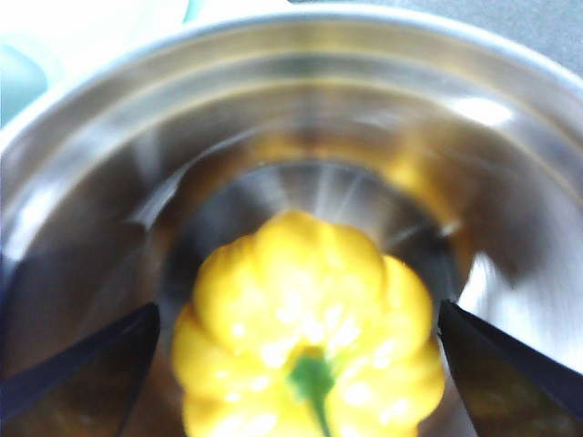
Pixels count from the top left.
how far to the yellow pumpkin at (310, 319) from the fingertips roughly 2.5 cm
